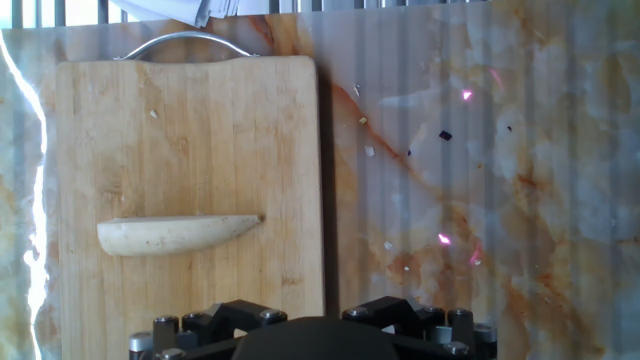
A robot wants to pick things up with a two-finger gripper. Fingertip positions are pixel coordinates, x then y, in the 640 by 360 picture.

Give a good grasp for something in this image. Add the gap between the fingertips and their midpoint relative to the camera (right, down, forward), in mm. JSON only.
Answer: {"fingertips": [[182, 205], [184, 264]], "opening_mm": 52, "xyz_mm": [-124, 52, 403]}

